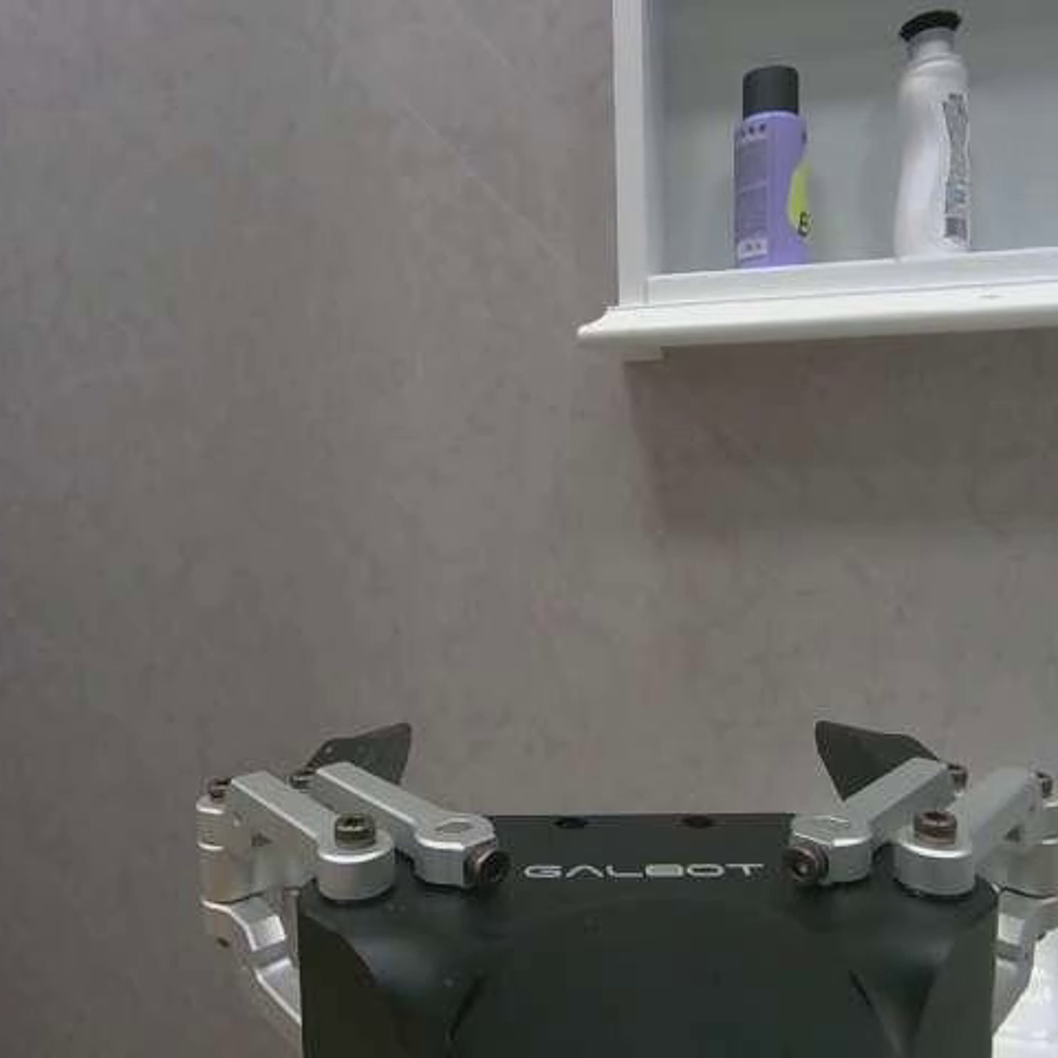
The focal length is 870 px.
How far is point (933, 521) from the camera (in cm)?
58.4
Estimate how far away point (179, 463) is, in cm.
63.6
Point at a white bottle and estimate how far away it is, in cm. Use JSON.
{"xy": [931, 210], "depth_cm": 43.5}
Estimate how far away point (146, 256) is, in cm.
61.7
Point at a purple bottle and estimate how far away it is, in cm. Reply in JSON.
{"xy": [770, 208], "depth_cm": 45.2}
